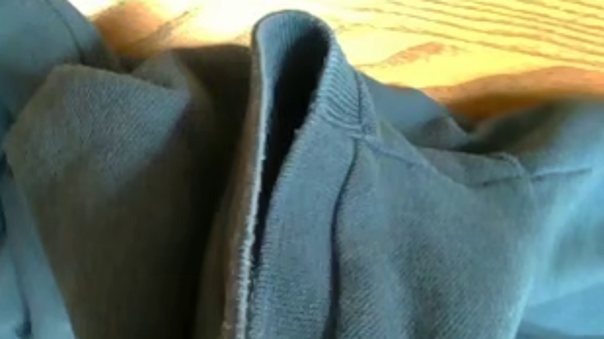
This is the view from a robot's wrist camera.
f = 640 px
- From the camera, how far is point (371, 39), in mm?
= 285
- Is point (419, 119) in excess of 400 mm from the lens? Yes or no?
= No.
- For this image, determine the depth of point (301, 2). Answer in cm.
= 26.4
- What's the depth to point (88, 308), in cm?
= 13.6
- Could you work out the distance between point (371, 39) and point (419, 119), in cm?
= 4.1
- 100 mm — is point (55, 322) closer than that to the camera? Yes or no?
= No.
